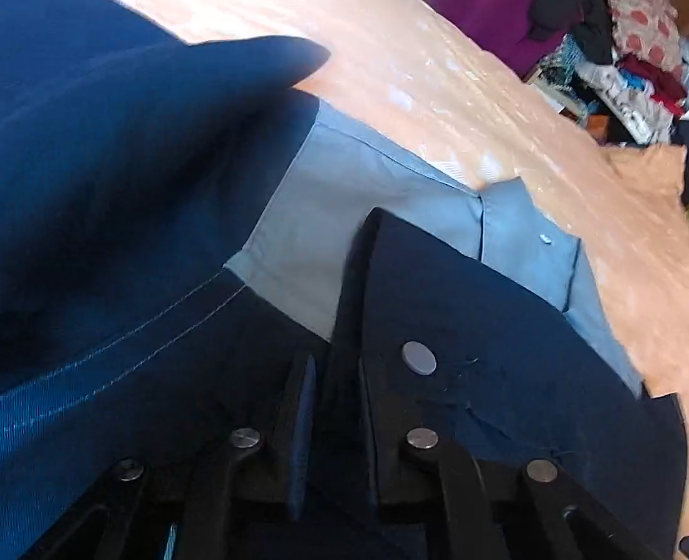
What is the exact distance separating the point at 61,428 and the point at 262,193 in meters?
0.12

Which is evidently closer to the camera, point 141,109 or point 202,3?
point 141,109

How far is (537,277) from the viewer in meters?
0.26

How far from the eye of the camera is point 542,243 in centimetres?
27.6

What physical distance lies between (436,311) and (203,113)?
135 mm

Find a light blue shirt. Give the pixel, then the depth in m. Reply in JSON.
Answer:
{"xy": [429, 200], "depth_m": 0.221}

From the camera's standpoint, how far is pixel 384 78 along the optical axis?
0.34 m

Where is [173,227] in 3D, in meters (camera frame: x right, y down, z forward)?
(-0.061, -0.019, 0.128)

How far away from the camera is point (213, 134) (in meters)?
0.14

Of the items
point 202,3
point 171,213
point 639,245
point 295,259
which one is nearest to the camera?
point 171,213

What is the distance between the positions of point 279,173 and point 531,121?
2.193 feet

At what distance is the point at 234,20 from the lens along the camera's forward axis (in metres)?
0.26

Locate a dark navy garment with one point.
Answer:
(33,201)

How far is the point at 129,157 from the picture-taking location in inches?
4.25

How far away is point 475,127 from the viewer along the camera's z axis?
40.3 cm

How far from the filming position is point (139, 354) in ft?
0.34

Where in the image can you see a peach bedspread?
(471,57)

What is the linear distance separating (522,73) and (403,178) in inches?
52.50

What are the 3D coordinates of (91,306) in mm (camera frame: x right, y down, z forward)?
(-78, 9, 100)

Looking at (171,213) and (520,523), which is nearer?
(520,523)
